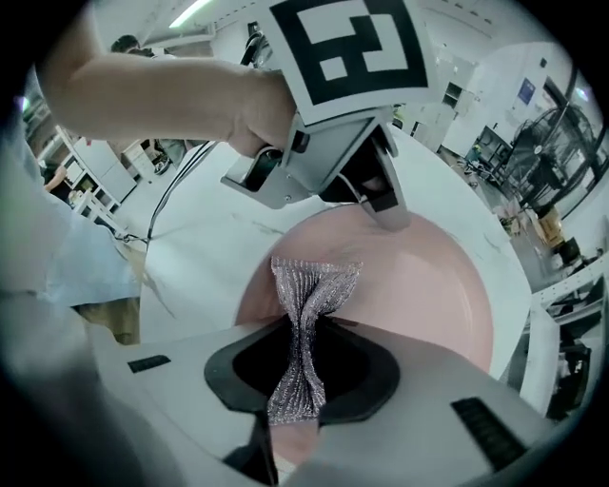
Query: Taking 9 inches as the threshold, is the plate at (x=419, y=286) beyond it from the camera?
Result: no
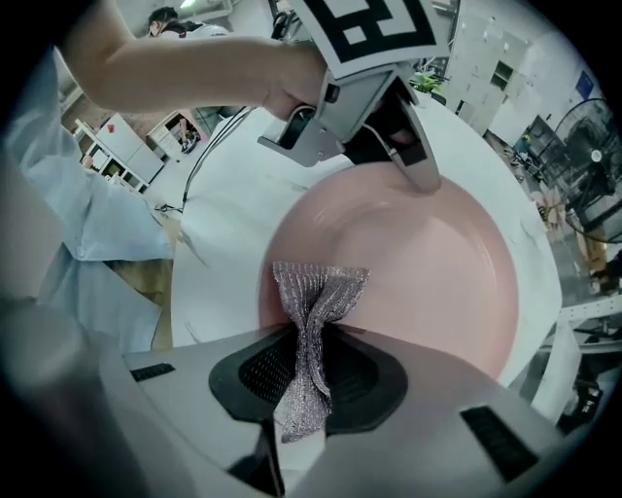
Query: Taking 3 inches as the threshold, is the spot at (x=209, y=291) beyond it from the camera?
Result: yes
